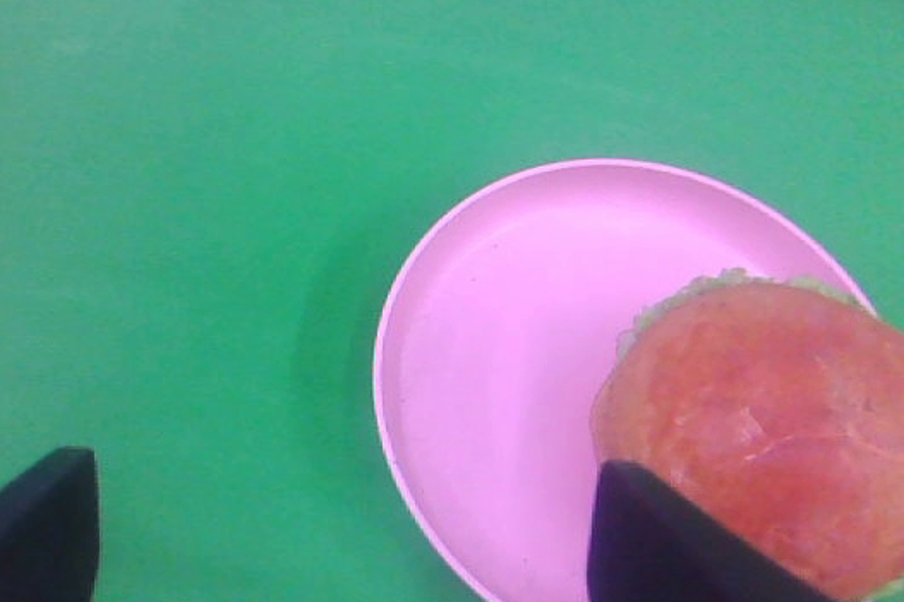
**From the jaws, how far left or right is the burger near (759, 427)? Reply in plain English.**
The off-center distance of the burger near (759, 427) from the gripper centerline is 11.9 centimetres to the right.

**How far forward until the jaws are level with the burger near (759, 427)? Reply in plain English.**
The fingertips would draw even with the burger near (759, 427) after a forward move of 11.5 centimetres.

